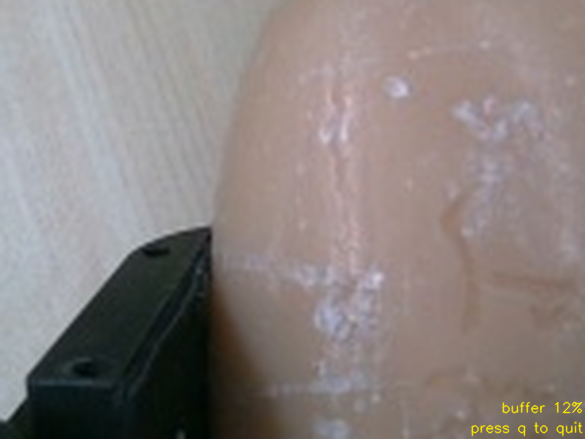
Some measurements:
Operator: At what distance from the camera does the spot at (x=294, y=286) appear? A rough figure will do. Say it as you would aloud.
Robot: three inches
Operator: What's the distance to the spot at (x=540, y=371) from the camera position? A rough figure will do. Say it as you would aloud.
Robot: three inches
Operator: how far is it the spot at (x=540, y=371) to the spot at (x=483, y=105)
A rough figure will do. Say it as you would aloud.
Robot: one inch
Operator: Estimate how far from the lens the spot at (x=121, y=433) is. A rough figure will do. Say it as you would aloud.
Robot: three inches
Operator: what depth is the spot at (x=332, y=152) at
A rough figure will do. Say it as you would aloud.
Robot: three inches
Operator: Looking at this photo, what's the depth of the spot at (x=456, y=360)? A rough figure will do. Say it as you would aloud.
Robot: three inches
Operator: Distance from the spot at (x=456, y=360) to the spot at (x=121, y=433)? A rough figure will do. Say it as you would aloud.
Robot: one inch
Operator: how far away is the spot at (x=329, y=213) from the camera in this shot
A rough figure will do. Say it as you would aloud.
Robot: three inches
